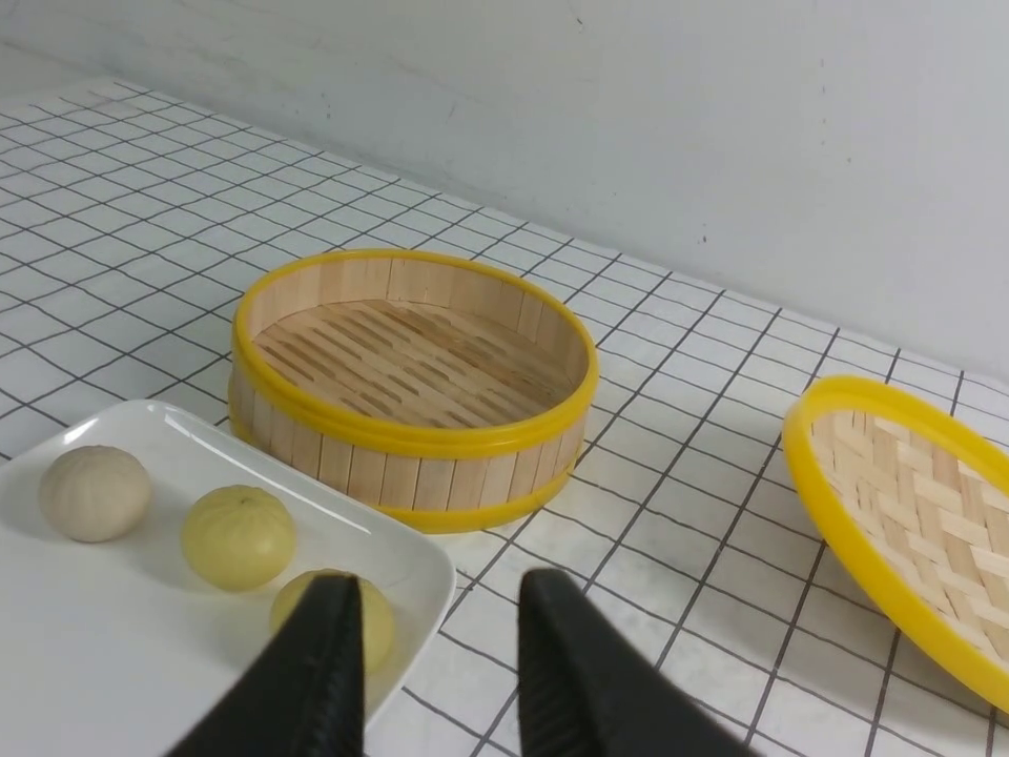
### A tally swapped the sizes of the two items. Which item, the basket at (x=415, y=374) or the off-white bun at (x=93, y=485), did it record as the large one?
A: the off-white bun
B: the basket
A: the off-white bun

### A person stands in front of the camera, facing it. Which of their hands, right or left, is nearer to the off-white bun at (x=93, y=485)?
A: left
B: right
B: right

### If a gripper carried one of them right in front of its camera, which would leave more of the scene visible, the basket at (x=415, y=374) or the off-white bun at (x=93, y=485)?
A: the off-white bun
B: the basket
A: the off-white bun

